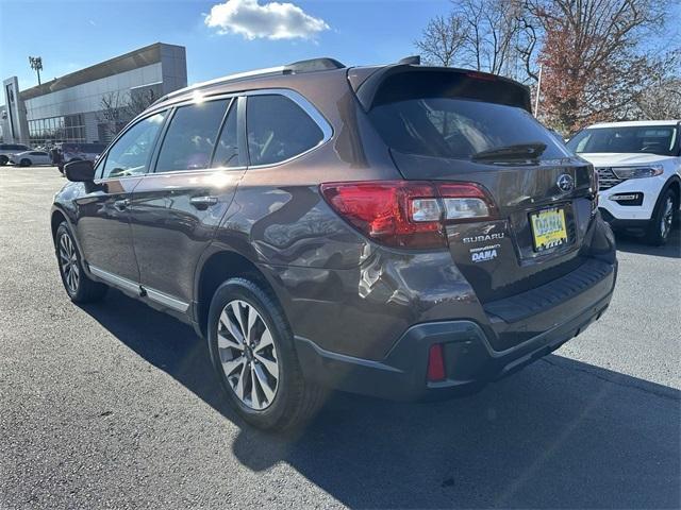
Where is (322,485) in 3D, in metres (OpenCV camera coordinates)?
(-0.08, 1.05, 2.26)

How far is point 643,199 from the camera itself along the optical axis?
676cm

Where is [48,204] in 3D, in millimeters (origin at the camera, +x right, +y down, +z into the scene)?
(-7870, -1362, 13430)

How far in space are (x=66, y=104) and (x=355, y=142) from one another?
6712 cm

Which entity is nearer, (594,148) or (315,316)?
(315,316)

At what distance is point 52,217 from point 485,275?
459 centimetres

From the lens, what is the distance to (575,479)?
7.44 ft

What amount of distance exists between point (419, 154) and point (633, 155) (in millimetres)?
6575

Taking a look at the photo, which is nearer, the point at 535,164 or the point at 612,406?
the point at 535,164

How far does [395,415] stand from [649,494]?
123 cm

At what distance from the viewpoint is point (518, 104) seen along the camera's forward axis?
9.77 ft

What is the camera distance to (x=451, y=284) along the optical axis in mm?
1982

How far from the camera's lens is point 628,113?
23750 millimetres

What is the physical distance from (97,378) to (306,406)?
1.65 metres

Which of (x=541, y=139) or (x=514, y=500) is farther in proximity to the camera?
(x=541, y=139)

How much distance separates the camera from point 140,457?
2.45 meters

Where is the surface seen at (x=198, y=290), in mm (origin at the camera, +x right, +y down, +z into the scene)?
(-837, 210, 2936)

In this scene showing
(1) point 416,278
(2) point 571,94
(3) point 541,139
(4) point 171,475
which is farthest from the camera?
(2) point 571,94

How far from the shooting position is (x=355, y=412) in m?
2.84

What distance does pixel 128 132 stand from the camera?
13.4 ft

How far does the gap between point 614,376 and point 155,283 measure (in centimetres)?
310

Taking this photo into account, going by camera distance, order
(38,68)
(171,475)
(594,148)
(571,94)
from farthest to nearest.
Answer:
(38,68) > (571,94) > (594,148) > (171,475)

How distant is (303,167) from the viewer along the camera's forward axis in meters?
2.29
